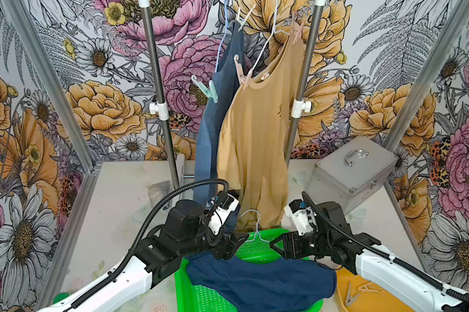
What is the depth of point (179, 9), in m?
0.843
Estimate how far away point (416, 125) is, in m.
1.054
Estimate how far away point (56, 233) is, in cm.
104.1
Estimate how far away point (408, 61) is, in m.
0.958
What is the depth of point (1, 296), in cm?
78.0
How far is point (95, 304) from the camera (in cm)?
46.7
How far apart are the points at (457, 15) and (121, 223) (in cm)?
116.9
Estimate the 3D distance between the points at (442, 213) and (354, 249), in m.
0.528
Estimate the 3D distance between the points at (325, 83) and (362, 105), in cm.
17.9
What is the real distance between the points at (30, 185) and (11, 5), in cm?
47.9
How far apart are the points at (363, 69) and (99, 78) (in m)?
0.852
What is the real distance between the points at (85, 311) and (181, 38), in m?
0.779
